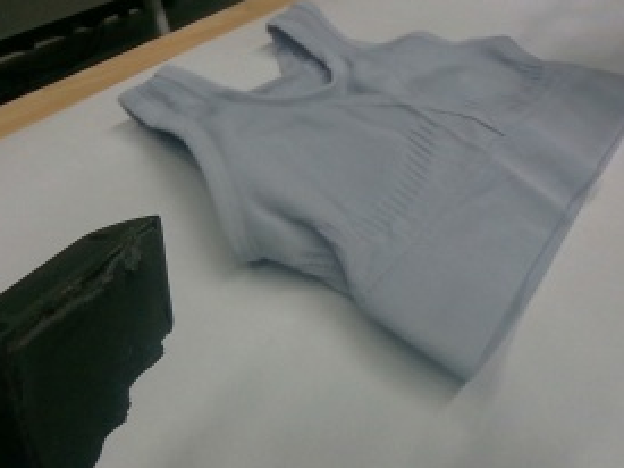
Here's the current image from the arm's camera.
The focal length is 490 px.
Need depth of the point at 189,5 from the camera. [cm]

~188.5 cm.

Need depth of the point at 368,257 from the camera. [cm]

~23.8 cm.

Need depth of the point at 312,364 from the camera. [cm]

~23.2 cm.

Need depth of the point at 17,169 from the camera. [cm]

~37.1 cm.

Need depth of the point at 230,423 from the camera. [cm]

~21.7 cm.

Need depth of the point at 543,378 from the camera. [cm]

~21.2 cm.

What is the direct line distance between the point at 368,257 and the point at 452,121 in cm?

~11.6 cm.

the camera and the point at 452,121 less than 10 cm apart?

No.

